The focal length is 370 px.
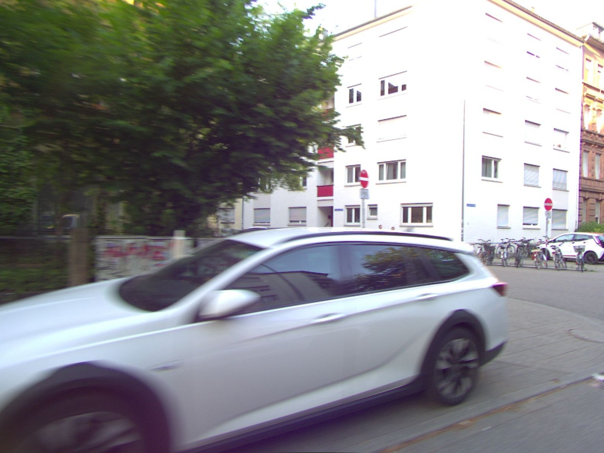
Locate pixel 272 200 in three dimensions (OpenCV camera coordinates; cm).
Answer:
(-248, -210, 3169)

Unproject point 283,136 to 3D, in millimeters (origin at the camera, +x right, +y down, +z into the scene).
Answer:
(-345, -1646, 7148)

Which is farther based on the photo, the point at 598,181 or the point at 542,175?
the point at 598,181

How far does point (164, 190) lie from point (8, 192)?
299 inches

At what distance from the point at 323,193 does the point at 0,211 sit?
64.9 feet

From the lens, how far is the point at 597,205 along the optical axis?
29268 millimetres

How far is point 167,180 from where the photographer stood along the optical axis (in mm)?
6842

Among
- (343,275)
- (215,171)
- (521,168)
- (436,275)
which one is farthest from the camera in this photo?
(521,168)

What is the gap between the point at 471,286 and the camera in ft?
11.2

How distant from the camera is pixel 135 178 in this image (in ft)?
22.4

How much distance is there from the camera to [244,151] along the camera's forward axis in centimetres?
696

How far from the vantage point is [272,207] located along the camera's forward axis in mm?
31702

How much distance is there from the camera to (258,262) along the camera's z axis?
255 centimetres

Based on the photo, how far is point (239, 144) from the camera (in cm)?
739

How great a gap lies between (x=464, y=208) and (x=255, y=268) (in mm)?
21127

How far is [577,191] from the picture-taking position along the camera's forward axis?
1076 inches

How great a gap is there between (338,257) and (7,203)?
41.3ft

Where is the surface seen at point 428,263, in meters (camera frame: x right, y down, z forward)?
(1.14, 0.32, 3.30)

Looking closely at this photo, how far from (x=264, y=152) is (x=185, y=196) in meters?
1.72

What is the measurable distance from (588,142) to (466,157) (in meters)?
14.6

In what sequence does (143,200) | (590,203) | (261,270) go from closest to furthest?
(261,270)
(143,200)
(590,203)

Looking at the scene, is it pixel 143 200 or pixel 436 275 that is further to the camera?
pixel 143 200

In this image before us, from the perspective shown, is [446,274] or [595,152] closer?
[446,274]
